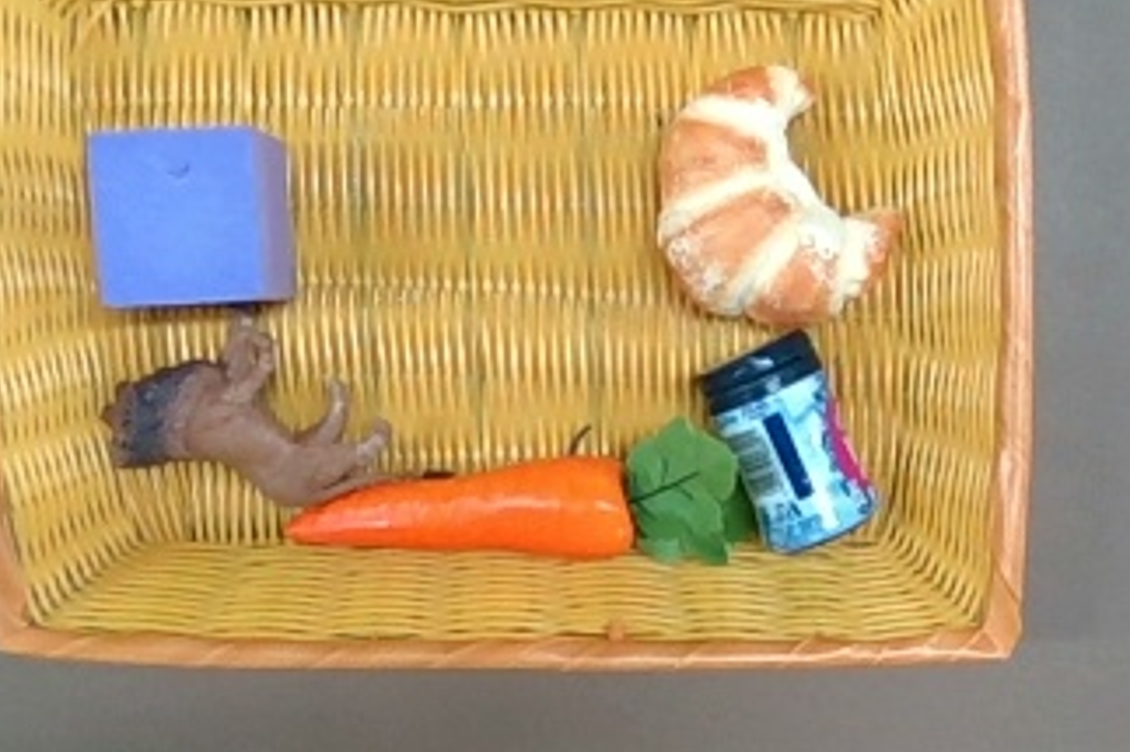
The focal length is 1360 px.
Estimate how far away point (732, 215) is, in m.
0.51
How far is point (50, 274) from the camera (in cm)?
52.6
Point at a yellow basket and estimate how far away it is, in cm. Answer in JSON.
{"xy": [470, 40], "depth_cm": 53.3}
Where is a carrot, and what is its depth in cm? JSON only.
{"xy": [554, 508], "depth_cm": 53.2}
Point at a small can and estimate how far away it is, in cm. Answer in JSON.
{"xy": [771, 403], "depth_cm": 51.5}
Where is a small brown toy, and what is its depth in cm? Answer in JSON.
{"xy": [197, 407], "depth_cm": 53.1}
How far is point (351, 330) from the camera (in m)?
0.55
